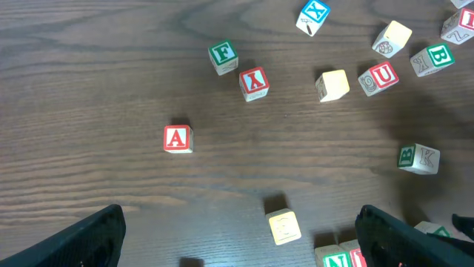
1. Find the true width of the red-lettered cube at 178,139.
A) 0.034 m
B) 0.017 m
A) 0.034 m
2. Find the true width of the green-faced cube at 223,53.
A) 0.011 m
B) 0.016 m
C) 0.023 m
D) 0.033 m
D) 0.033 m
3. Find the depth of the green-faced cube at 223,53.
A) 2.514 m
B) 1.247 m
C) 0.307 m
D) 0.618 m
C) 0.307 m
4. Could you estimate how far the red-lettered cube at 178,139 is from the camera?
A) 0.179 m
B) 0.112 m
C) 0.453 m
D) 0.285 m
D) 0.285 m
5. The red-lettered cube at 178,139 is how far from the green-faced cube at 223,53?
A) 0.079 m
B) 0.193 m
C) 0.123 m
D) 0.050 m
C) 0.123 m
